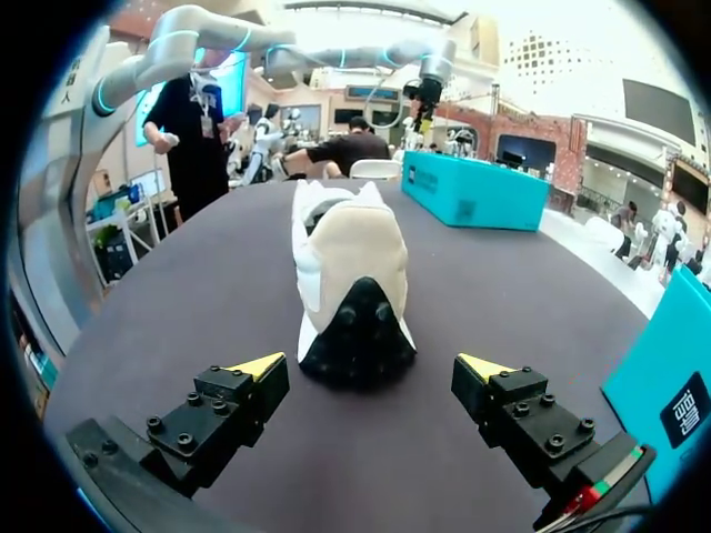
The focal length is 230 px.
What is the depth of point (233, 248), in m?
0.340
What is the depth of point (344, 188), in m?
0.758
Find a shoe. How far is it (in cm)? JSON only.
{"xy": [357, 344], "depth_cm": 13.9}
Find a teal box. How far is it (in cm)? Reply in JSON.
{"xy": [470, 193], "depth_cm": 43.6}
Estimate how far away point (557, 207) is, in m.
4.577
